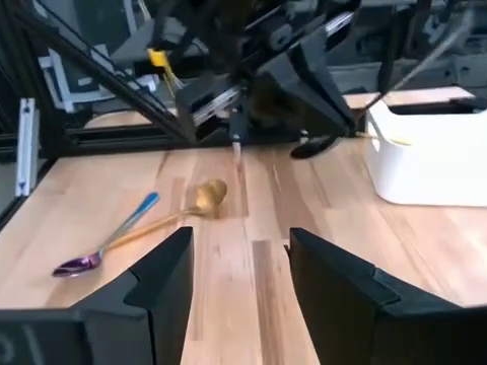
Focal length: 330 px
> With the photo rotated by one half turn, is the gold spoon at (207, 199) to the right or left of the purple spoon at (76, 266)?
left
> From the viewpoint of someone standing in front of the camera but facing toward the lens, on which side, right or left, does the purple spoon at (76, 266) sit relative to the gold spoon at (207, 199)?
right
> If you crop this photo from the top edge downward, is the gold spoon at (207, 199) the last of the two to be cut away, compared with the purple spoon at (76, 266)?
no
